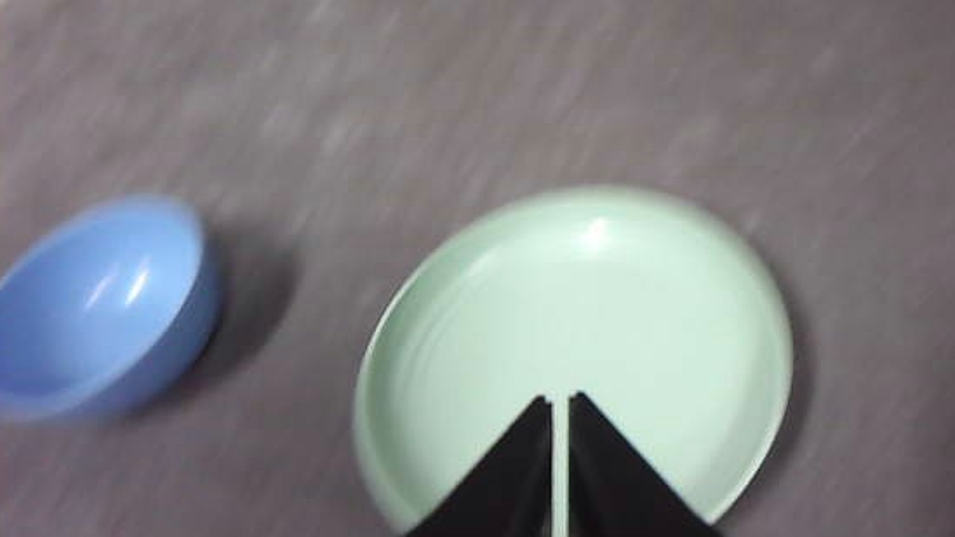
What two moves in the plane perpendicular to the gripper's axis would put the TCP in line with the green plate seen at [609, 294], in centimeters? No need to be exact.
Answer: It's 3 cm to the right and 10 cm down in the gripper's frame.
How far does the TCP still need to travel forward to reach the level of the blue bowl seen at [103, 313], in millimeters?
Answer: Close to 320 mm.
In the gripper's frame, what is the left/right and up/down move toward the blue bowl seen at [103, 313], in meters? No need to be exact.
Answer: To line the gripper up with the blue bowl seen at [103, 313] in its own frame, it should move 0.27 m to the left and 0.14 m down.
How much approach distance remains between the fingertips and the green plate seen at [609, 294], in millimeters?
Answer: Around 259 mm forward.
